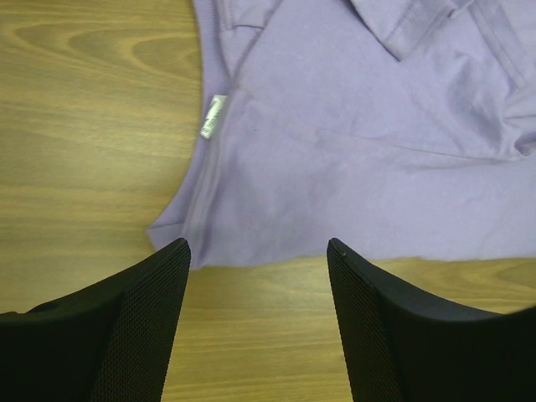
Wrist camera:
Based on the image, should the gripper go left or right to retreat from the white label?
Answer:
right
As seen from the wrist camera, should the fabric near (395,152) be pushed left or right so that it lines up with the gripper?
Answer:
left
